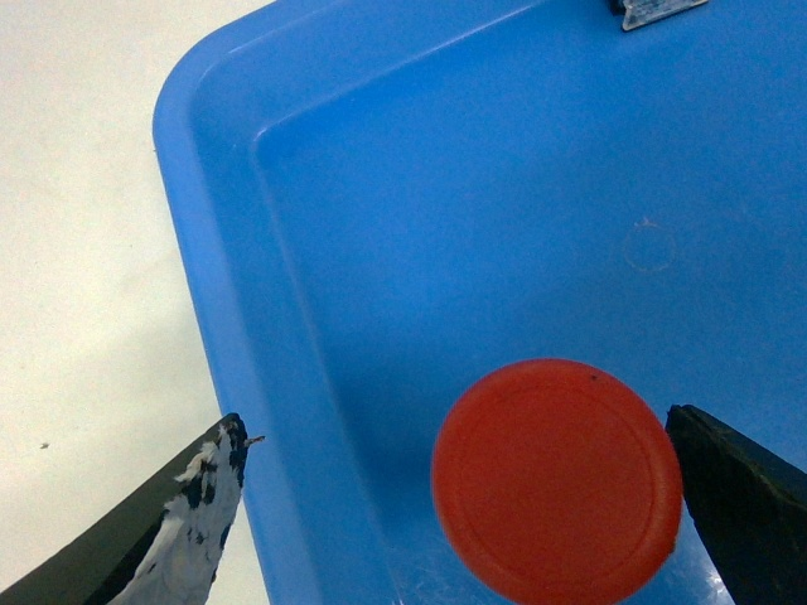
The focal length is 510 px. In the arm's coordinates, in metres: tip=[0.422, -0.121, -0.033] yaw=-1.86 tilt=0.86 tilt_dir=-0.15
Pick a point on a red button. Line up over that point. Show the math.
Red button: at (557, 479)
Going straight down, the gripper lands at: (458, 430)
Offset right in the image ≈ 0.016 m
Offset up in the image ≈ -0.010 m
Image right, in the arm's axes = (cos(yaw), sin(yaw)) = (cos(-1.86), sin(-1.86)) = (-0.285, -0.958)
Image up, in the arm's axes = (-sin(yaw), cos(yaw)) = (0.958, -0.285)
Move = offset right × image right + offset up × image up = 0.016 × (-0.285, -0.958) + (-0.010) × (0.958, -0.285) = (-0.014, -0.012) m
New position = tip + move = (0.422, -0.121) + (-0.014, -0.012) = (0.408, -0.133) m
Distance to move = √((-0.014)² + (-0.012)²) = 0.018 m
Lined up before moving (within 0.02 m)? 0.018 < 0.02, so yes
